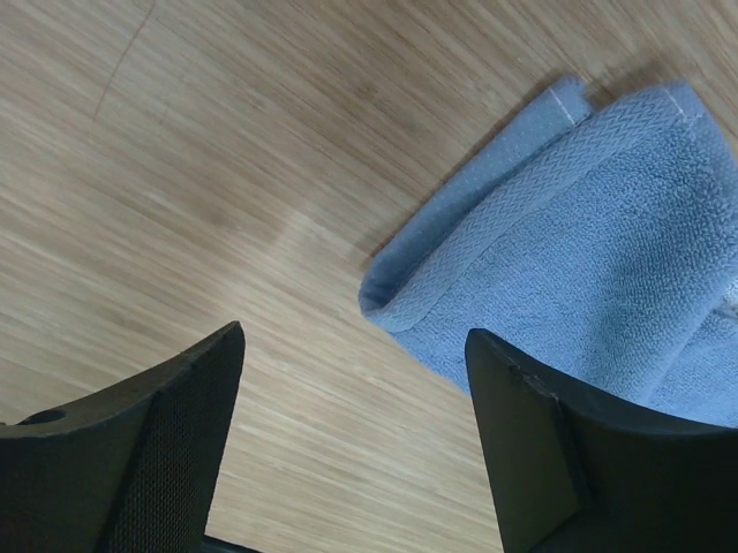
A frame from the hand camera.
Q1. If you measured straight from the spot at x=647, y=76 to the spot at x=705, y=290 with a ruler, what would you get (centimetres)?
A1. It's about 7.7 centimetres.

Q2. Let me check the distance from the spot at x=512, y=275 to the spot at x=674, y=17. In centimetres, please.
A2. 9.3 centimetres

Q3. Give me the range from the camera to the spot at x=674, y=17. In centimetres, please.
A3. The camera is 13.1 centimetres from the spot at x=674, y=17.

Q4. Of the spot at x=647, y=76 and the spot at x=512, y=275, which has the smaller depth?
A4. The spot at x=647, y=76, by the look of it.

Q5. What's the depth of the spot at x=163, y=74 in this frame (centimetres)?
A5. Somewhere near 13.7 centimetres.

